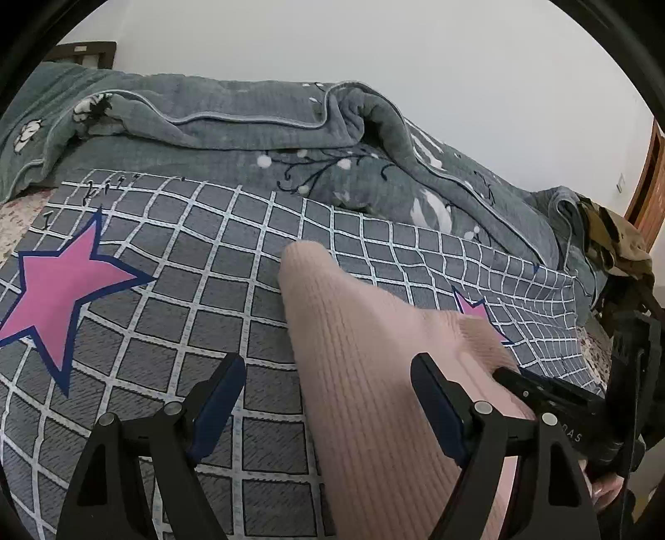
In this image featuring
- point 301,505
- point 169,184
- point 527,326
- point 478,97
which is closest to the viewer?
point 301,505

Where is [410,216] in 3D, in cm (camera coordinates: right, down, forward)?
(12.5, -11.1, 36.4)

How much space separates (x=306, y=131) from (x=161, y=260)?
0.842ft

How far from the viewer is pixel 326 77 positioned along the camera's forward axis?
1.714ft

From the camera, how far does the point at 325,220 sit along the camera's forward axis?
1.061 feet

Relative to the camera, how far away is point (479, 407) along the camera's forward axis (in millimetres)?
69

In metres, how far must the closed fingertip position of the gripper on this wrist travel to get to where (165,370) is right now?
0.104

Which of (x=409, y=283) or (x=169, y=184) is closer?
(x=169, y=184)

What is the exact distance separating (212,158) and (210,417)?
31.5 cm

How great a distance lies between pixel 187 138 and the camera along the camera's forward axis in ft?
0.827

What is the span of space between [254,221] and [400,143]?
257mm

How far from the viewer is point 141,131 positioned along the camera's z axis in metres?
0.221

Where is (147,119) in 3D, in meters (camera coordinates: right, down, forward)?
(-0.238, -0.223, 0.215)

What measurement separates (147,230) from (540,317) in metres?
0.645

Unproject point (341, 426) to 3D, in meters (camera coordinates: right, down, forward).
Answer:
(0.006, 0.064, 0.106)

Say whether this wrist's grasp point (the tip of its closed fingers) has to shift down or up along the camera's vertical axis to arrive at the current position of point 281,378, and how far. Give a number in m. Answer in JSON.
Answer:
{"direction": "down", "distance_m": 0.025}

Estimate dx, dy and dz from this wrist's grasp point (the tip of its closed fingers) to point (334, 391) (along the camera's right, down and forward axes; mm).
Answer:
(3, 16, -10)

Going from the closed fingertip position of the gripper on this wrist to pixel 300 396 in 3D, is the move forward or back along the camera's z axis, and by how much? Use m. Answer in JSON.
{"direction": "forward", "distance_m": 0.025}

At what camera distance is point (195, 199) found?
23.3 cm

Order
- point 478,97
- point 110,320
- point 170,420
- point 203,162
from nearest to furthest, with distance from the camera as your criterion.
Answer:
point 170,420, point 110,320, point 203,162, point 478,97

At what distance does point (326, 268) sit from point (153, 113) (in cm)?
31.7

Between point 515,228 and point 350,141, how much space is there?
36.8cm

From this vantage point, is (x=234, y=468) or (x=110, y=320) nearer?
(x=234, y=468)

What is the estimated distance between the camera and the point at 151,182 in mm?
218

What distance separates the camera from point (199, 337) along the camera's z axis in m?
0.160

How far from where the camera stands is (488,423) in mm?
61

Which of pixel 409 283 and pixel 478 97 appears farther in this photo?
pixel 478 97
